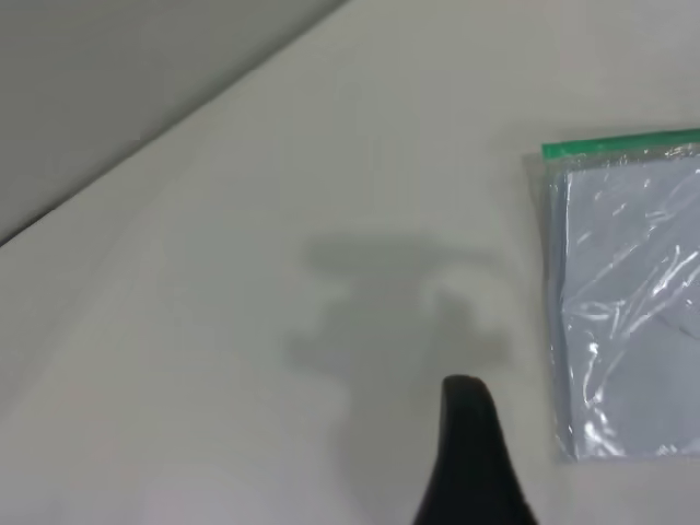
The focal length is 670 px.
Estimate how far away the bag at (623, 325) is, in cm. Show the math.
Physical span: about 23.6 cm
Edge pixels: (617, 137), (628, 456)
Span in the image = sqrt((628 - 617)^2 + (456 - 137)^2) = 319 px
Distance = focal length * physical span / span in the image = 670 * 23.6 / 319 = 49.6 cm
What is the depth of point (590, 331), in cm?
49.9
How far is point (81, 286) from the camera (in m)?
0.540
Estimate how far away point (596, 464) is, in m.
0.501
